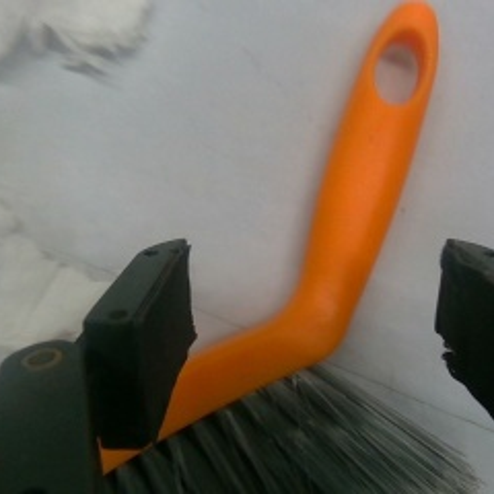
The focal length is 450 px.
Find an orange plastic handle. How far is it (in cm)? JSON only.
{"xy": [287, 344], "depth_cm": 12.8}
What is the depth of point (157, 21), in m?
0.152
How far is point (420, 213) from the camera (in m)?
0.148
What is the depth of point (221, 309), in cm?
14.6
